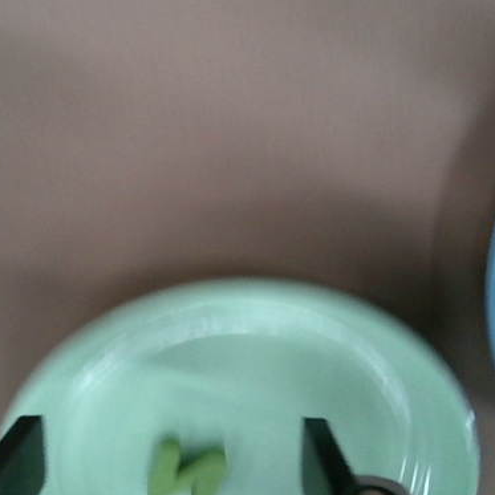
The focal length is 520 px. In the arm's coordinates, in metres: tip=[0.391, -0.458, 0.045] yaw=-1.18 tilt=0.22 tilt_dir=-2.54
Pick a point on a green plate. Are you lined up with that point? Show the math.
Green plate: pixel (222, 362)
Spot straight below the gripper: (173, 376)
Gap right in the picture ≈ 0.020 m
Gap up in the picture ≈ 0.006 m
Picture right, in the arm's axes = (cos(yaw), sin(yaw)) = (cos(-1.18), sin(-1.18)) = (0.381, -0.925)
Picture up, in the arm's axes = (-sin(yaw), cos(yaw)) = (0.925, 0.381)
Move = gap right × picture right + gap up × picture up = 0.020 × (0.381, -0.925) + 0.006 × (0.925, 0.381) = (0.013, -0.016) m
Goal = tip + move = (0.391, -0.458) + (0.013, -0.016) = (0.404, -0.474) m
Length of the move = √(0.013² + (-0.016)²) = 0.021 m
Lined up (within 0.02 m)? 0.021 ≥ 0.02, so no
